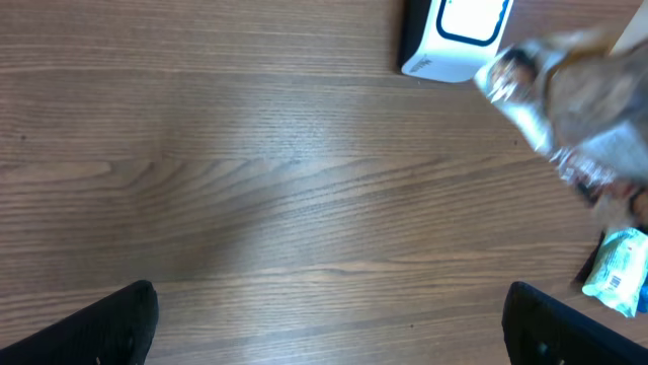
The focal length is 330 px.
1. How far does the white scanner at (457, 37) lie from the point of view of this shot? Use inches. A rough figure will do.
About 13 inches
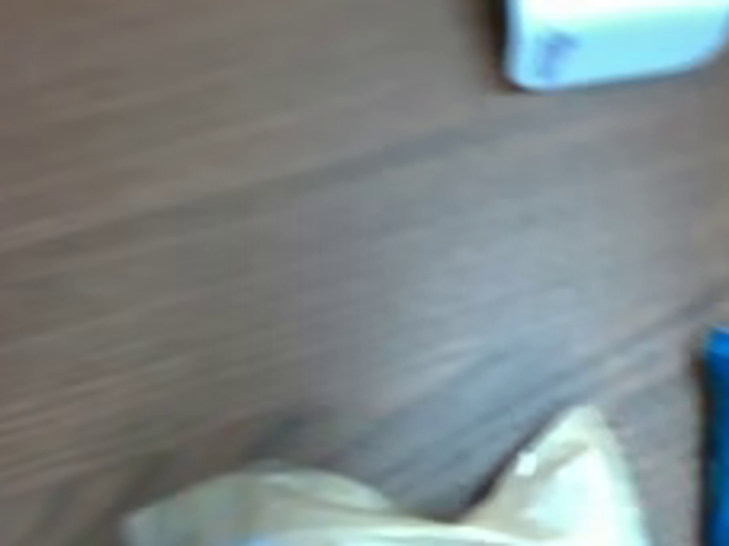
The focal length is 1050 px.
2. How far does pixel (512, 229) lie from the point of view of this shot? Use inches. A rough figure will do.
About 17 inches
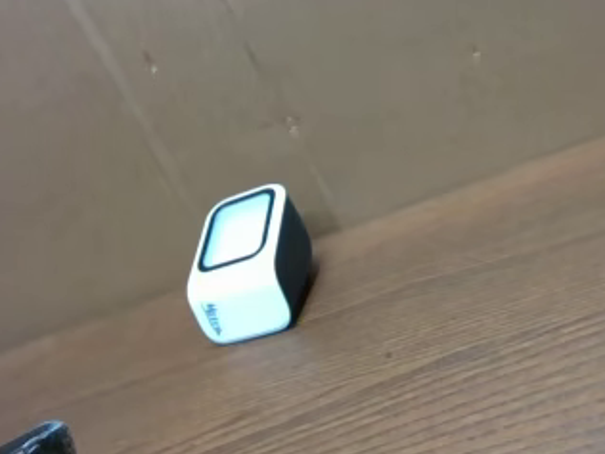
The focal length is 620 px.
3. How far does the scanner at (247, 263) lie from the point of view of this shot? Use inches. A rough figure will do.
About 21 inches
